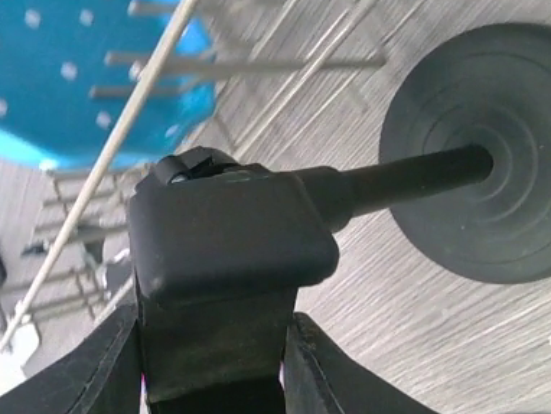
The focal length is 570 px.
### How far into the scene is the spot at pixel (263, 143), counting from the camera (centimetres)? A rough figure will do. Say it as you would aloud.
Thirty-six centimetres

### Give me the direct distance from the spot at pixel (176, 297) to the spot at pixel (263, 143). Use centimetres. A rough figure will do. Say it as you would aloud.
Twenty-seven centimetres

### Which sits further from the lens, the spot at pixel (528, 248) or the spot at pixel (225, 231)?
The spot at pixel (528, 248)

